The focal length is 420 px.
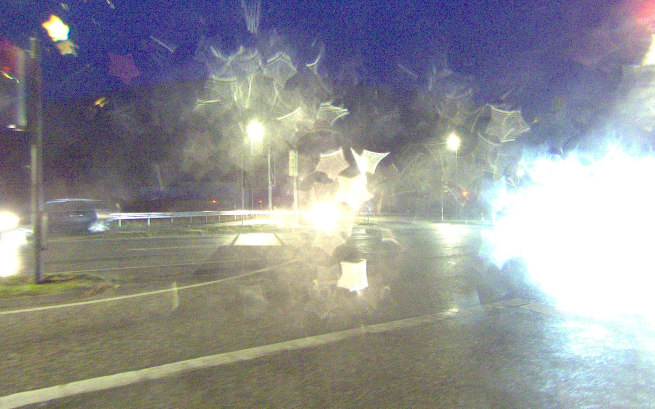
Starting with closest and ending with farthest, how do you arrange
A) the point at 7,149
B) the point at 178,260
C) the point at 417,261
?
the point at 7,149 → the point at 178,260 → the point at 417,261

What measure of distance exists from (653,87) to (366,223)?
14546 mm

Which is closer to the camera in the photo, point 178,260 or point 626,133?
point 178,260

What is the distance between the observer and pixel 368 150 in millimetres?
25701

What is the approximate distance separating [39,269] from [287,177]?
499 inches

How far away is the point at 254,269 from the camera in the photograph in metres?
8.23

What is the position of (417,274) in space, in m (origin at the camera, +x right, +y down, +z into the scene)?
(1.65, 1.25, 8.02)

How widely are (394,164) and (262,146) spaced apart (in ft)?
29.5

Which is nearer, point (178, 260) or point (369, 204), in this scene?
point (178, 260)

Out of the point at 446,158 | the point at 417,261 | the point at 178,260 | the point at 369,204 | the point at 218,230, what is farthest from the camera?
the point at 446,158

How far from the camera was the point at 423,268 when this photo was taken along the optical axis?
8734 mm

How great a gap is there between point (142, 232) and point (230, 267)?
25.8 feet

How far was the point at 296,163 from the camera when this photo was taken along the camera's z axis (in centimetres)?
1948

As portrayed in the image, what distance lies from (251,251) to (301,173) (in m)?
9.17

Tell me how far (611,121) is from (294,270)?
663 inches

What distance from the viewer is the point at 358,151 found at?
84.9 ft

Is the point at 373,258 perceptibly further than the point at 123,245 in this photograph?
No

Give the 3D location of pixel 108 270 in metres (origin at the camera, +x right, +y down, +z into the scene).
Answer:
(-4.05, 1.17, 7.59)

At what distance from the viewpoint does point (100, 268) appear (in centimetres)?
783

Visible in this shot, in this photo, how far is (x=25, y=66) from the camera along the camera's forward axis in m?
6.01

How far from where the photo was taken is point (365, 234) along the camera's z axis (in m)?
25.8

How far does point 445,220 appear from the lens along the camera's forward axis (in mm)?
35665

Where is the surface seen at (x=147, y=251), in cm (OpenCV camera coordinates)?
(-437, 111, 1006)
